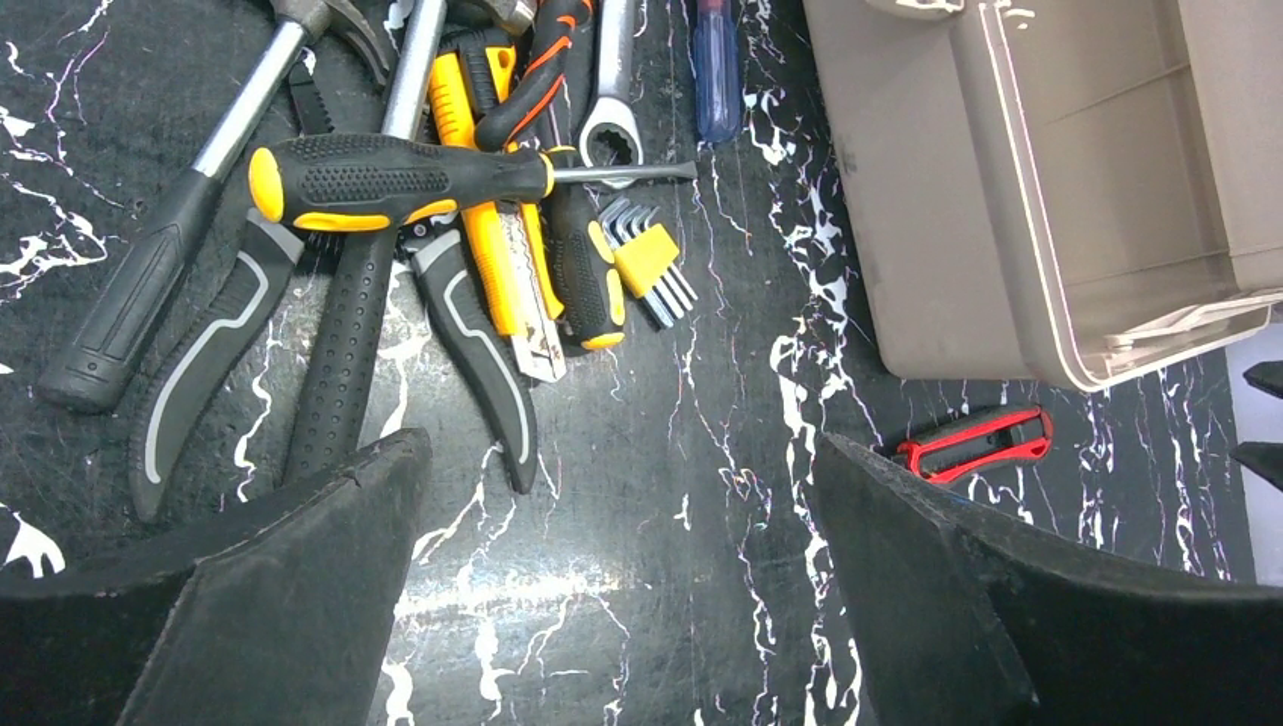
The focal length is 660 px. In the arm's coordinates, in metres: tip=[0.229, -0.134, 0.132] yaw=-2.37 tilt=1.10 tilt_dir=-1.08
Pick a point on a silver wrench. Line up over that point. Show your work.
Silver wrench: at (608, 89)
Where the gripper would land: (471, 455)
Offset right in the image ≈ 0.052 m
Offset up in the image ≈ 0.163 m
Image right, in the arm's axes = (cos(yaw), sin(yaw)) = (cos(-2.37), sin(-2.37)) = (-0.717, -0.697)
Image up, in the arm's axes = (-sin(yaw), cos(yaw)) = (0.697, -0.717)
Move = offset right · image right + offset up · image up = 0.052 · (-0.717, -0.697) + 0.163 · (0.697, -0.717) = (0.076, -0.153) m
Target = tip + move = (0.229, -0.134) + (0.076, -0.153) = (0.305, -0.287) m
Distance to move = √(0.076² + (-0.153)²) = 0.171 m
Lined up before moving (within 0.02 m)? 0.171 ≥ 0.02, so no
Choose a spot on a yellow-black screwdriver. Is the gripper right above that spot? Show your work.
Yellow-black screwdriver: at (395, 177)
Where the gripper would land: (471, 455)
Offset right in the image ≈ -0.042 m
Offset up in the image ≈ 0.083 m
Image right, in the arm's axes = (cos(yaw), sin(yaw)) = (cos(-2.37), sin(-2.37)) = (-0.717, -0.697)
Image up, in the arm's axes = (-sin(yaw), cos(yaw)) = (0.697, -0.717)
Move = offset right · image right + offset up · image up = -0.042 · (-0.717, -0.697) + 0.083 · (0.697, -0.717) = (0.088, -0.030) m
Target = tip + move = (0.229, -0.134) + (0.088, -0.030) = (0.317, -0.164) m
Distance to move = √(0.088² + (-0.030)²) = 0.093 m
Lined up (within 0.02 m)? 0.093 ≥ 0.02, so no
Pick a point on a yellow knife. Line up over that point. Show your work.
Yellow knife: at (500, 257)
Where the gripper would land: (471, 455)
Offset right in the image ≈ 0.003 m
Offset up in the image ≈ 0.075 m
Image right, in the arm's axes = (cos(yaw), sin(yaw)) = (cos(-2.37), sin(-2.37)) = (-0.717, -0.697)
Image up, in the arm's axes = (-sin(yaw), cos(yaw)) = (0.697, -0.717)
Move = offset right · image right + offset up · image up = 0.003 · (-0.717, -0.697) + 0.075 · (0.697, -0.717) = (0.050, -0.056) m
Target = tip + move = (0.229, -0.134) + (0.050, -0.056) = (0.279, -0.190) m
Distance to move = √(0.050² + (-0.056)²) = 0.075 m
Lined up before moving (within 0.02 m)? 0.075 ≥ 0.02, so no
